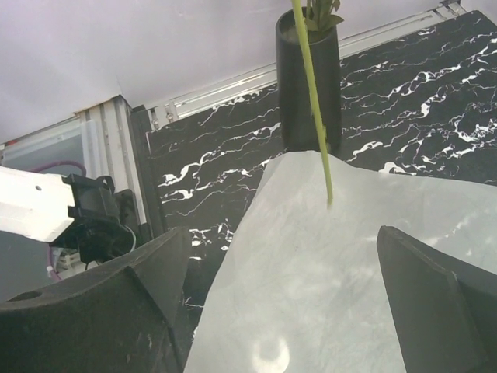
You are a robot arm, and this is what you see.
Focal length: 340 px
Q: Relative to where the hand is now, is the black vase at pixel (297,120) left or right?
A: Right.
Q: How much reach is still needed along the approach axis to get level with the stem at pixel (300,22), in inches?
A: Roughly 11.5 inches.
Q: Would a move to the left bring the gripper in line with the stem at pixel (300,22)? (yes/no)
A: No.
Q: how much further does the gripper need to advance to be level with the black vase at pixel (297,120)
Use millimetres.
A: Roughly 305 millimetres.
